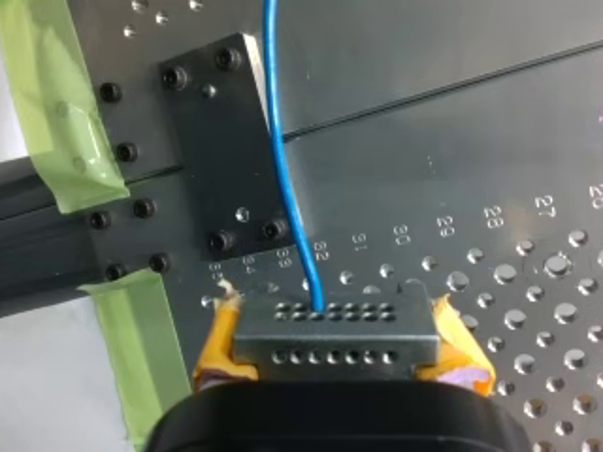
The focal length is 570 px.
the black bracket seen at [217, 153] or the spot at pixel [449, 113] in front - The spot at pixel [449, 113]
